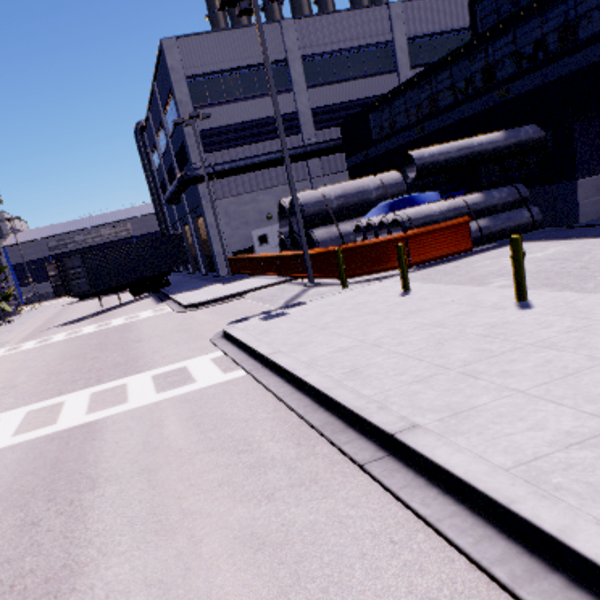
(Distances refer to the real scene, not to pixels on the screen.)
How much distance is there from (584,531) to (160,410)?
22.9 ft

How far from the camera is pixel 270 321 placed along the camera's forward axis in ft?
44.9

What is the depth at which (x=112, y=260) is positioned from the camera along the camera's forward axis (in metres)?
32.5

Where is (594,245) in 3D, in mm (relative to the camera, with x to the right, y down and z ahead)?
(7950, -1326, 15137)

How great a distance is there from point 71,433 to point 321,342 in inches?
193

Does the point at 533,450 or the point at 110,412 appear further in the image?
the point at 110,412

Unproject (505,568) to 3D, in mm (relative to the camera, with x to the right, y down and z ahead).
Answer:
(1387, 1828, 3386)

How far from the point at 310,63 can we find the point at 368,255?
24.1 m

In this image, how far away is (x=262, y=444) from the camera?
21.1 ft

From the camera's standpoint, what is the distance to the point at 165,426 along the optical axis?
25.9ft

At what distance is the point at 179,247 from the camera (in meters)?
39.6

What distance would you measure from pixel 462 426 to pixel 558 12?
1923 centimetres

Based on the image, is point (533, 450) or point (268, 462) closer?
point (533, 450)

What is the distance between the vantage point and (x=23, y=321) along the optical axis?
130ft

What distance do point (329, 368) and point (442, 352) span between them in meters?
1.72

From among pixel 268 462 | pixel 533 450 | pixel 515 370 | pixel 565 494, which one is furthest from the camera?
pixel 515 370

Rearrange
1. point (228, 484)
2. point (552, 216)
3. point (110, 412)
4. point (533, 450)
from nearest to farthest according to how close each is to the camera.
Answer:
point (533, 450), point (228, 484), point (110, 412), point (552, 216)

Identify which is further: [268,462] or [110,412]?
[110,412]

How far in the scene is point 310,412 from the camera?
23.1 feet

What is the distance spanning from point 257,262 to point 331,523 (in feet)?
81.9

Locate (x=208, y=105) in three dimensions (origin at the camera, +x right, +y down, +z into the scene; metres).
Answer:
(-6.18, -12.50, 35.86)

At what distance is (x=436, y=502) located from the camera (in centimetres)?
431

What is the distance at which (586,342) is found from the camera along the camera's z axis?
7005mm
